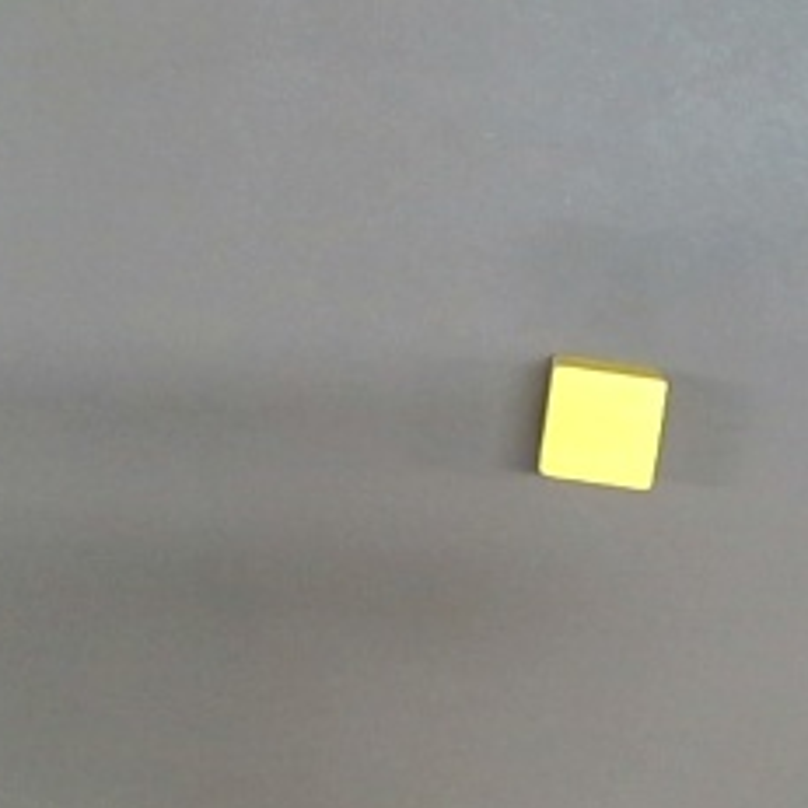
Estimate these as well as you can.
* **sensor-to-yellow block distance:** 0.589 m
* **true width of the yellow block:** 0.055 m
